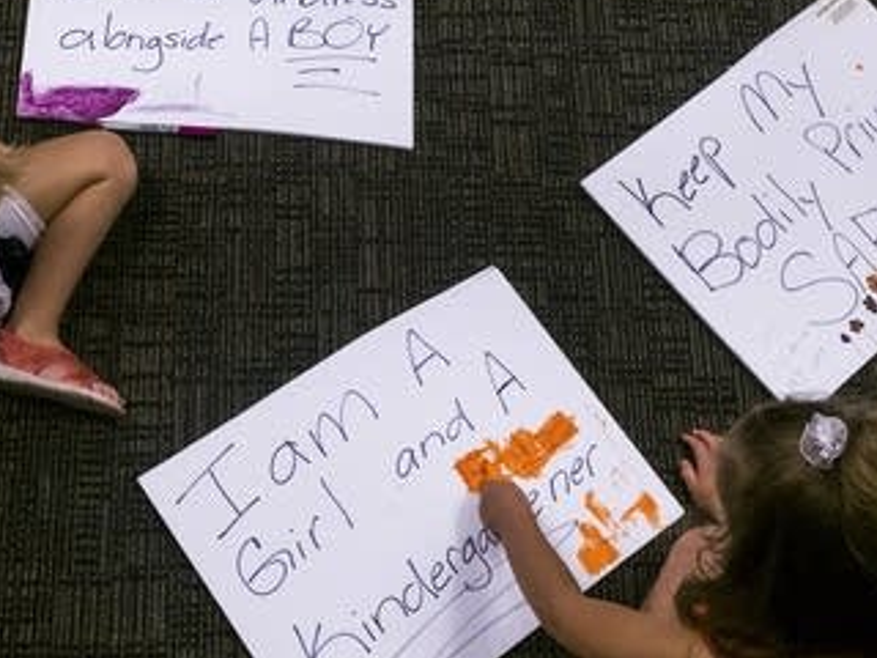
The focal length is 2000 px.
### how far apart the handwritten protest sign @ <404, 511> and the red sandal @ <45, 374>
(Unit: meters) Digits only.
0.42

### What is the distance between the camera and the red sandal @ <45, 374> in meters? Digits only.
2.18

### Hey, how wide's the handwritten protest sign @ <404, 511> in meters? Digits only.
0.46

